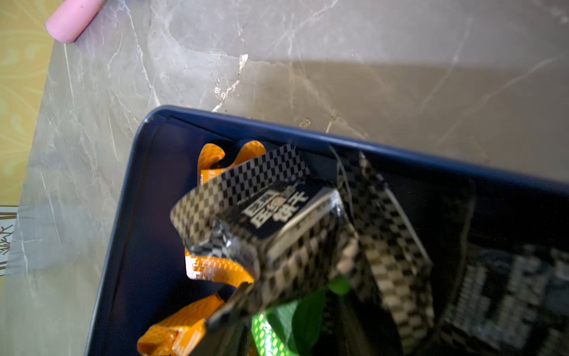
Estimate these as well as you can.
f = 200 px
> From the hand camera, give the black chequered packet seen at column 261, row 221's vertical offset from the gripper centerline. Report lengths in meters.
up by 0.045 m
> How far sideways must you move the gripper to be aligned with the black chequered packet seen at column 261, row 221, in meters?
left by 0.010 m
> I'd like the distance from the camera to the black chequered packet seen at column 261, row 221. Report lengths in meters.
0.069 m
